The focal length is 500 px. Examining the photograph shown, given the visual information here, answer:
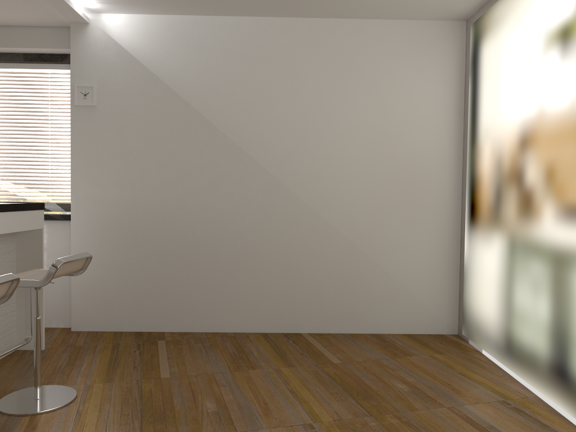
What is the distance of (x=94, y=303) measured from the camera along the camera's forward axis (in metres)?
4.37

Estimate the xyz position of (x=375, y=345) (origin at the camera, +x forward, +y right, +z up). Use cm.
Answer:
(407, 71, -106)

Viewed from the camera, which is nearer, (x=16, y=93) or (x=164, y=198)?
(x=164, y=198)

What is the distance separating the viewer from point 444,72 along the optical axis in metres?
4.35

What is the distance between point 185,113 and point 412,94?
1975mm

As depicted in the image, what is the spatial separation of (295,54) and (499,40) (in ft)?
5.36

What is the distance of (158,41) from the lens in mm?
4295

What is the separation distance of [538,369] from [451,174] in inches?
73.9

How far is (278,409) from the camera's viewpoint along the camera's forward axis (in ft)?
9.29

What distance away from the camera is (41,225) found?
378 centimetres

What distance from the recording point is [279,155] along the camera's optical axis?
4350mm

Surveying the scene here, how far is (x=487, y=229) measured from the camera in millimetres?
3797

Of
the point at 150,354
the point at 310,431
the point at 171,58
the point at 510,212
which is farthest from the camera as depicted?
the point at 171,58

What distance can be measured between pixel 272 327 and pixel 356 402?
157cm

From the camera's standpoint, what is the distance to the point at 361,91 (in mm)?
4341

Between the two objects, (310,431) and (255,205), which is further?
(255,205)

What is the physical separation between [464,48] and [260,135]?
6.34 ft

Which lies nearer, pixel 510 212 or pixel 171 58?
pixel 510 212

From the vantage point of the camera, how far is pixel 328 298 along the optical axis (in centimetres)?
441

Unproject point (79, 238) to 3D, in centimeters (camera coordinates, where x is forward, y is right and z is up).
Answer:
(435, -182, -19)

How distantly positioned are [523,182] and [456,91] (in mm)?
1410

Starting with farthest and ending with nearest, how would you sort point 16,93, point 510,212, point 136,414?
point 16,93
point 510,212
point 136,414

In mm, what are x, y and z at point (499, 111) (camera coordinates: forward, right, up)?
(3609, 1532, 759)
